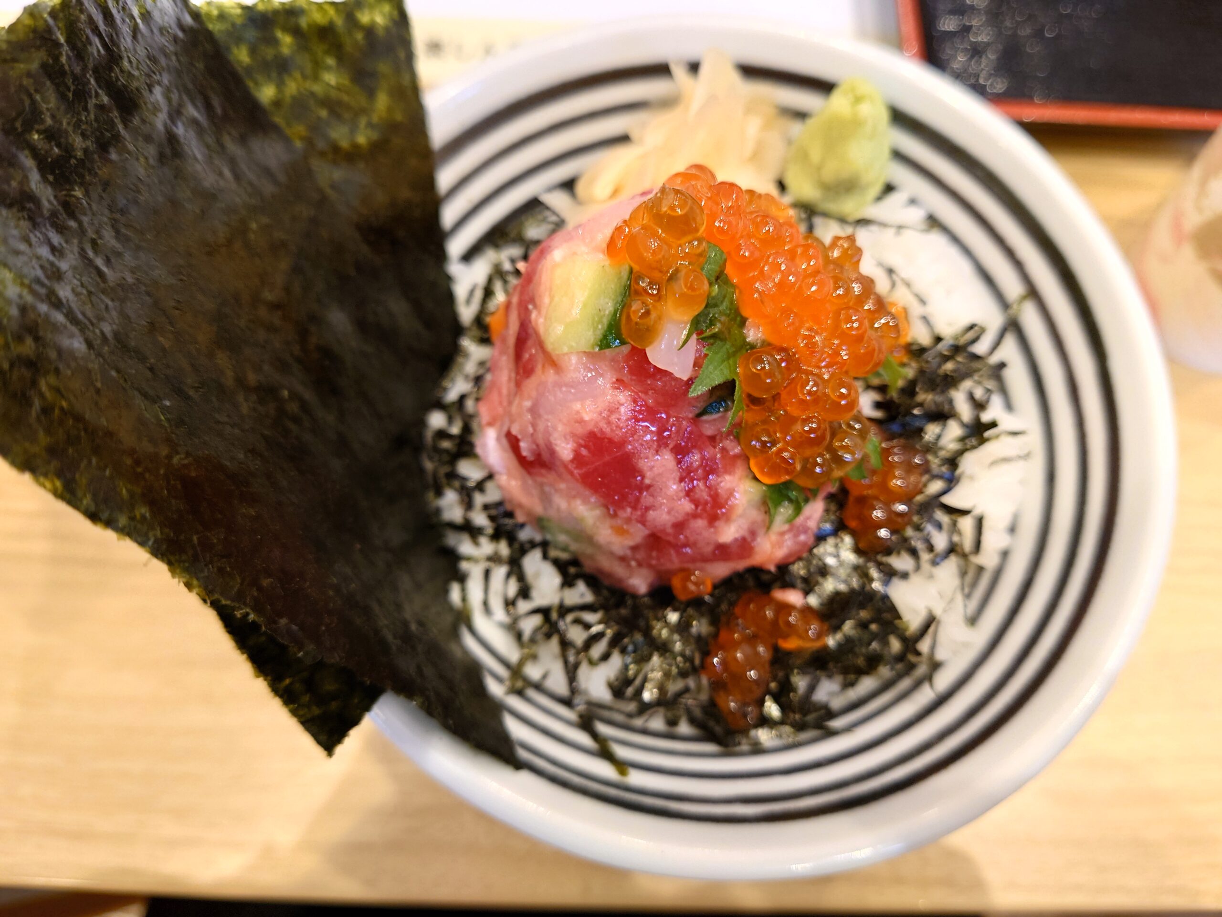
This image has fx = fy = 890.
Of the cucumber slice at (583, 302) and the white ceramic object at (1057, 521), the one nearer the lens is the cucumber slice.
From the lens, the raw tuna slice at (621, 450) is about 6.9 inches away.
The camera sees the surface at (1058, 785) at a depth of 8.2 inches.
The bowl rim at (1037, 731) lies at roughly 6.8 inches from the camera.
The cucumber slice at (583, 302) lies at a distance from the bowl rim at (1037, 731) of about 4.8 inches.
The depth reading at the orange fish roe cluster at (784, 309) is 6.3 inches.
